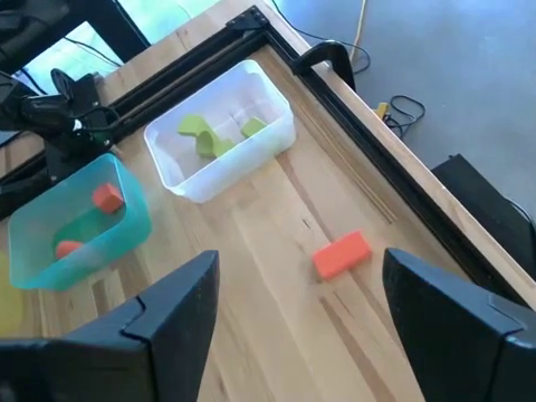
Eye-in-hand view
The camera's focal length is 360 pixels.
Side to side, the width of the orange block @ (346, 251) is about 3.3 cm.
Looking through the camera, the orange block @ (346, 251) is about 39.7 cm away.
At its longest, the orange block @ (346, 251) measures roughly 6.1 cm.
